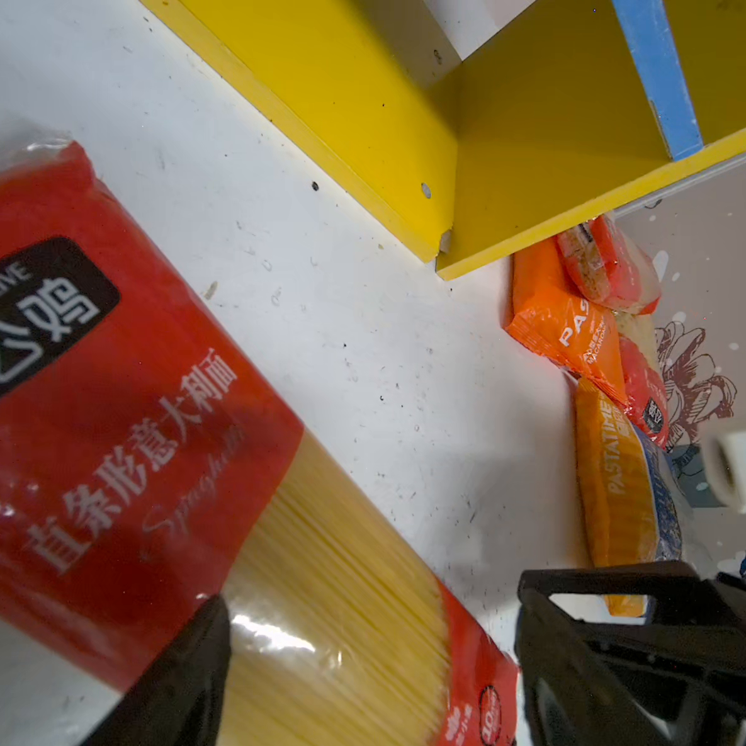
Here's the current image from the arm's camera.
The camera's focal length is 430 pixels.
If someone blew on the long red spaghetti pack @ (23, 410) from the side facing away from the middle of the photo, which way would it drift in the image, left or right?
right
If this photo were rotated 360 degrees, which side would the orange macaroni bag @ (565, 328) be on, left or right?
right
